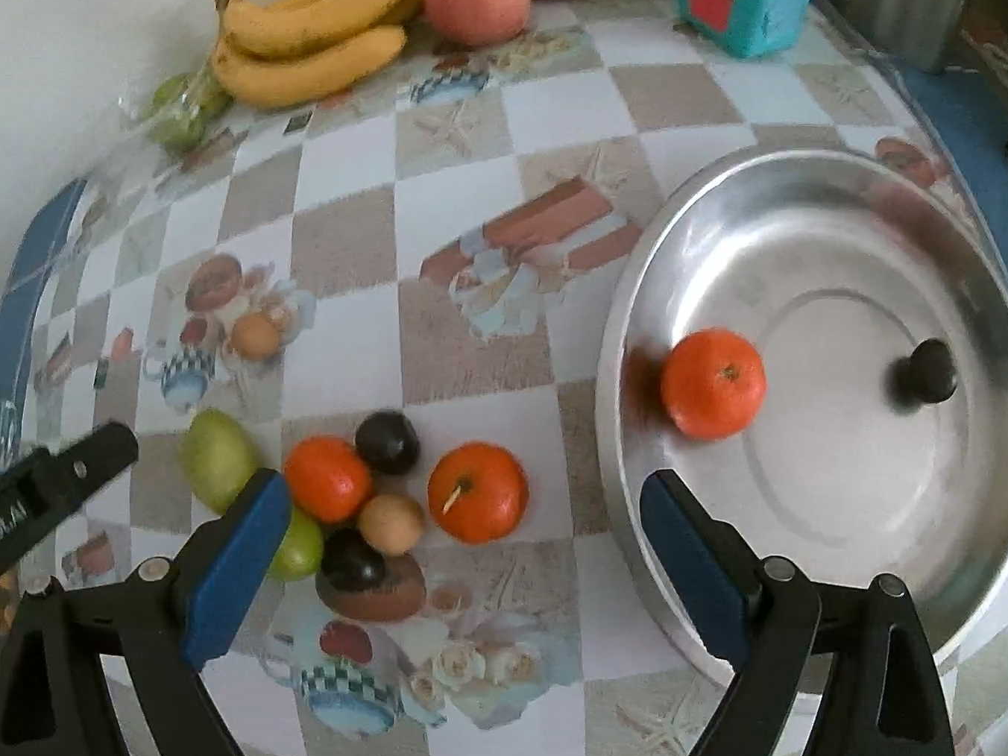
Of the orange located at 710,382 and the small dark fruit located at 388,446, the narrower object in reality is the small dark fruit.
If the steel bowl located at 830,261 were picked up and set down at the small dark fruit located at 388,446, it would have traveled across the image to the left.
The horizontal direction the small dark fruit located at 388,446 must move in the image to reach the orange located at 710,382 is right.
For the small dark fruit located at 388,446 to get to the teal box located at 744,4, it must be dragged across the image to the right.
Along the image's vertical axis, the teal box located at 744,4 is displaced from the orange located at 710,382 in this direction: up.
